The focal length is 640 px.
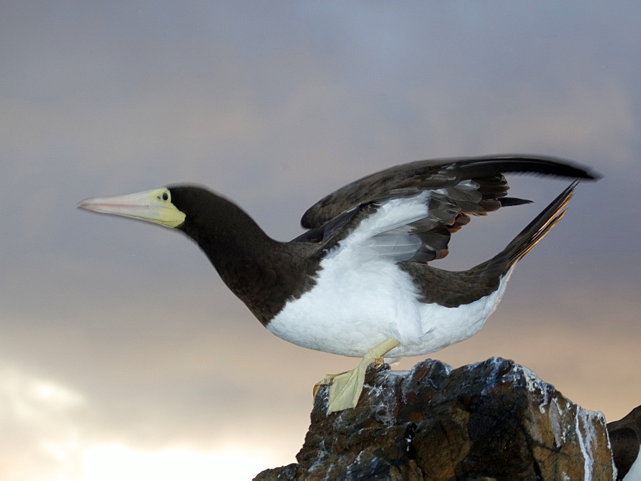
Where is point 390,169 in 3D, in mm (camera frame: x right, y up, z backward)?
(460, 468, -4248)

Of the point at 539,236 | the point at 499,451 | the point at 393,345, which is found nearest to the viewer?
the point at 499,451

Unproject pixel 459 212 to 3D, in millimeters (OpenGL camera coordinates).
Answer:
(938, 187, -4358)

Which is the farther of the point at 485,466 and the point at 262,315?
the point at 262,315

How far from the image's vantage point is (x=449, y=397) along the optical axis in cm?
356

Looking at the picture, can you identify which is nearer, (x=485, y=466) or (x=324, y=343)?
(x=485, y=466)

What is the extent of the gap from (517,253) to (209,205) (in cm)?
236

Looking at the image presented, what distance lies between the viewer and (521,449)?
3.32 metres

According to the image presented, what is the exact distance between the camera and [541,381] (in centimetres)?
349

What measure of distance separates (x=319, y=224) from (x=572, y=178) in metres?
2.14

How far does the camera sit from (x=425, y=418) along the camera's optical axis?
3639 mm

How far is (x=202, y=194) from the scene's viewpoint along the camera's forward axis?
4.34 meters

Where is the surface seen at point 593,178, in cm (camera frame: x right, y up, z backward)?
(151, 34, -358)

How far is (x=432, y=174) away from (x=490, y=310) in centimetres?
161

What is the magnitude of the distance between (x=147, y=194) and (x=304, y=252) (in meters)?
1.15

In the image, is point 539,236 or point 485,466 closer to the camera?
point 485,466

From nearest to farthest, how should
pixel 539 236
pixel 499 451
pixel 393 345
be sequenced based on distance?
1. pixel 499 451
2. pixel 393 345
3. pixel 539 236

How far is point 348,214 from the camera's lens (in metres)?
4.48

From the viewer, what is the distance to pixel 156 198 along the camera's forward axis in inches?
171

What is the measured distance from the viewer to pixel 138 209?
4.35m

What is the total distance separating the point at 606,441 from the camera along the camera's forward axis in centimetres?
383

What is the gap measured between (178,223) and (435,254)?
1.80 metres

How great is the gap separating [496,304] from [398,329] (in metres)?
1.16
